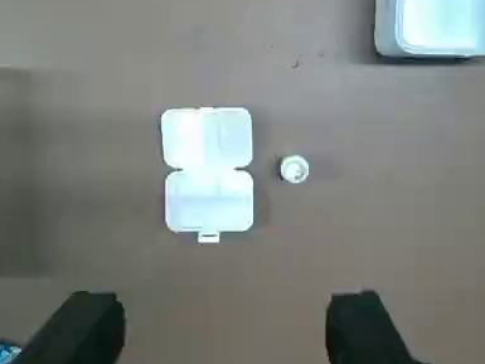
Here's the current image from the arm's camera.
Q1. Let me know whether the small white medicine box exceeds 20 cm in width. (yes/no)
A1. No

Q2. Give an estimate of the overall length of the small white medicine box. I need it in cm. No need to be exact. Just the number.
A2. 16

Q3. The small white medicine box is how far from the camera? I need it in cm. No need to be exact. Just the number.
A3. 61

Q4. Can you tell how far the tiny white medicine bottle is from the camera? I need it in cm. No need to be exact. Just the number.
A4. 57

